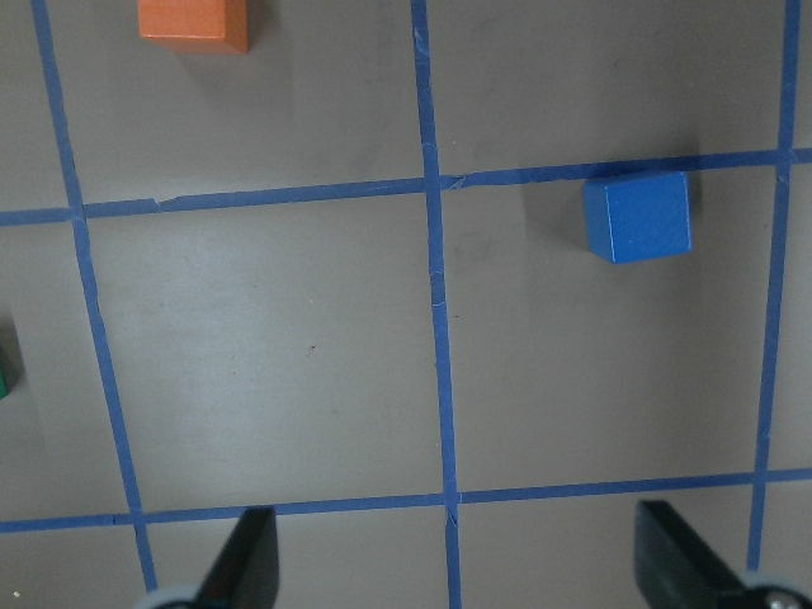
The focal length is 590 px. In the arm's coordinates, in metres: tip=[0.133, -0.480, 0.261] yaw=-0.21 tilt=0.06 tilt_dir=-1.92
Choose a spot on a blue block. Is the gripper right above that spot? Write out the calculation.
Blue block: at (638, 221)
Spot straight below the gripper: (429, 323)
Offset right in the image ≈ 0.125 m
Offset up in the image ≈ 0.070 m
Image right, in the arm's axes = (cos(yaw), sin(yaw)) = (cos(-0.21), sin(-0.21)) = (0.978, -0.208)
Image up, in the arm's axes = (-sin(yaw), cos(yaw)) = (0.208, 0.978)
Move = offset right · image right + offset up · image up = 0.125 · (0.978, -0.208) + 0.070 · (0.208, 0.978) = (0.137, 0.042) m
Target = tip + move = (0.133, -0.480) + (0.137, 0.042) = (0.270, -0.438) m
Distance to move = √(0.137² + 0.042²) = 0.143 m
Lined up (within 0.02 m)? 0.143 ≥ 0.02, so no
